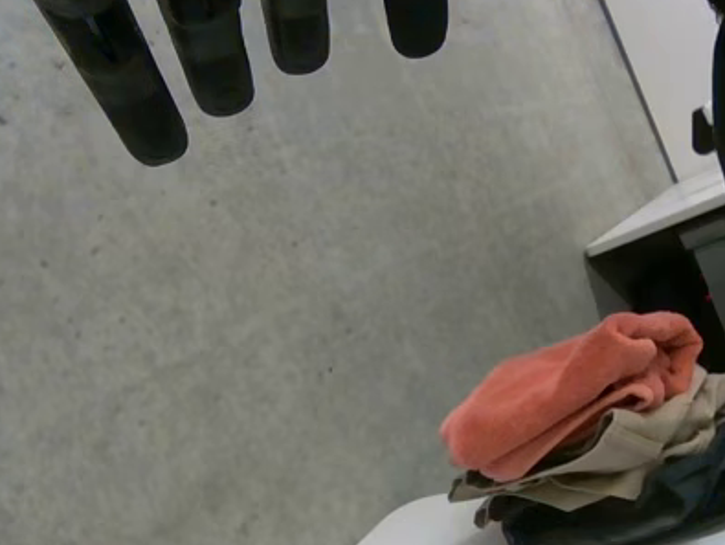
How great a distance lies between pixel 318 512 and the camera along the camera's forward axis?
880mm

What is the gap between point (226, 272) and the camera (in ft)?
2.974

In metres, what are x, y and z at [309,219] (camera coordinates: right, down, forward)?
(-0.073, -0.074, 1.051)

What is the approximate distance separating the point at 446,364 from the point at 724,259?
80.1cm

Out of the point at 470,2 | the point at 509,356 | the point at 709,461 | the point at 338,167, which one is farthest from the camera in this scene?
the point at 470,2

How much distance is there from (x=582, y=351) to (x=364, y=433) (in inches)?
18.67

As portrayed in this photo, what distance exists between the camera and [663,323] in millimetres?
593

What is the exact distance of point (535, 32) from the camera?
198.9cm

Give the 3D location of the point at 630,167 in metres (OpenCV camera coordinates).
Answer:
(0.862, -0.337, 2.266)

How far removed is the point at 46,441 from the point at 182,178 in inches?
14.11

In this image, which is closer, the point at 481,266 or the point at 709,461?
the point at 709,461

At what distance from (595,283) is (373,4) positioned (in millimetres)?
850

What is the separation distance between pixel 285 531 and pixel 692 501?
1.592ft

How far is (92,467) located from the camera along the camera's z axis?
702 mm

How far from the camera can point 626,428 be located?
52.3cm

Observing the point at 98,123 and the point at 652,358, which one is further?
the point at 98,123

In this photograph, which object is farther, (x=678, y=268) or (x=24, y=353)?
(x=678, y=268)

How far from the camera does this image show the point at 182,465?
77.1 centimetres

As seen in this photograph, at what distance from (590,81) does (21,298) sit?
1.928 metres

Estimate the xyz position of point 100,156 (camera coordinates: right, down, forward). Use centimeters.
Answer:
(-28.6, -12.6, 83.5)

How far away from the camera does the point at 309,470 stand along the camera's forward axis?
89.1 centimetres

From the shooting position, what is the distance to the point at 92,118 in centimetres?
84.5

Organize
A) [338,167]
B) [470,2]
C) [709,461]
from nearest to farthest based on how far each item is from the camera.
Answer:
1. [709,461]
2. [338,167]
3. [470,2]
